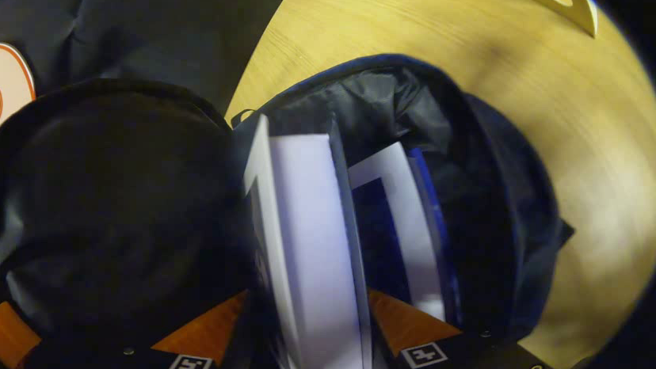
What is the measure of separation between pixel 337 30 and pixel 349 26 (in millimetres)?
19

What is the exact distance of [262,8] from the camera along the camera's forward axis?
29.3 centimetres

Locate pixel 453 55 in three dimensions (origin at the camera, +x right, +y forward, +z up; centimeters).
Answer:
(9.9, 14.9, 10.8)

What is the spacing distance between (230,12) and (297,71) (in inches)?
6.32

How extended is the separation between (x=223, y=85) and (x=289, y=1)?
21.8 cm

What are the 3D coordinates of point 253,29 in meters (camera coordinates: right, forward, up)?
(-0.109, 0.328, 0.289)

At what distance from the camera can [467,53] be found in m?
0.14

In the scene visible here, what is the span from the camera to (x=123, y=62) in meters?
0.24

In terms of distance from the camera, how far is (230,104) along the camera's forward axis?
462 mm

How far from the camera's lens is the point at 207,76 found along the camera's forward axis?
0.37m

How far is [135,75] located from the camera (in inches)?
10.76

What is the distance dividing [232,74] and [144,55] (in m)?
0.17

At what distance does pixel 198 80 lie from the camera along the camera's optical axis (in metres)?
0.36

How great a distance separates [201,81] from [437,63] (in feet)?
1.26

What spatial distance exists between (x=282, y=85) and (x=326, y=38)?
0.10 m

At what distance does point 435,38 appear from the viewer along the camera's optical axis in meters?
0.16

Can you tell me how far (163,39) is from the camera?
0.822 ft

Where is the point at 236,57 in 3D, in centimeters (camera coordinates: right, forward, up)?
(-14.9, 36.6, 25.2)
